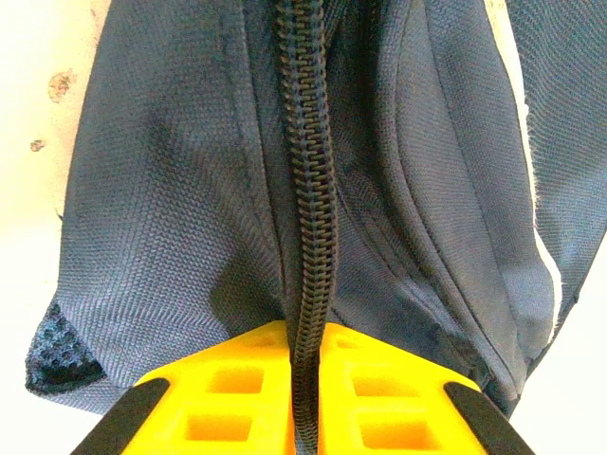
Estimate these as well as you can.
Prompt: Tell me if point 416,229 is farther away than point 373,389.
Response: Yes.

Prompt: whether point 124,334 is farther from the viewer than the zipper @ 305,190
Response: Yes.

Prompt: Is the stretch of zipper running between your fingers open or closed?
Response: Closed

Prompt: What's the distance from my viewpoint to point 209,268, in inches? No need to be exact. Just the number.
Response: 3

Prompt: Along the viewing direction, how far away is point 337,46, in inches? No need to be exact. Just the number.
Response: 3

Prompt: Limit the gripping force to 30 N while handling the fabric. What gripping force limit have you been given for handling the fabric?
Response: My gripping force limit is 30 N.

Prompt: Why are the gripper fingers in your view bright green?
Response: They're yellow, not green.

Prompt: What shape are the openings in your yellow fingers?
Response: The openings are roughly rectangular with rounded corners.

